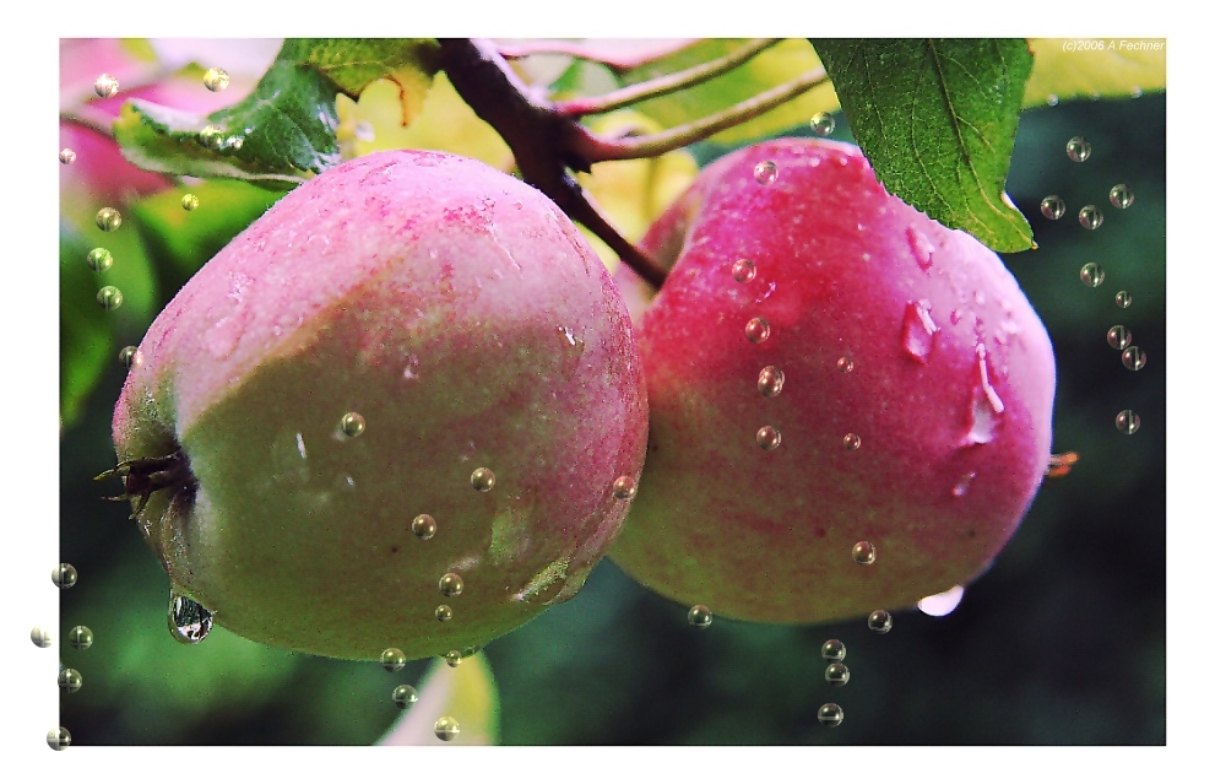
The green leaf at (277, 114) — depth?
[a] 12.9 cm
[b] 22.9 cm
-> b
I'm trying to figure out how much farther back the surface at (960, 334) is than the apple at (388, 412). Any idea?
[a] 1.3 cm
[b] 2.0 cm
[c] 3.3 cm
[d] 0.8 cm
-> c
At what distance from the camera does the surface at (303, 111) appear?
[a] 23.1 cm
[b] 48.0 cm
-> a
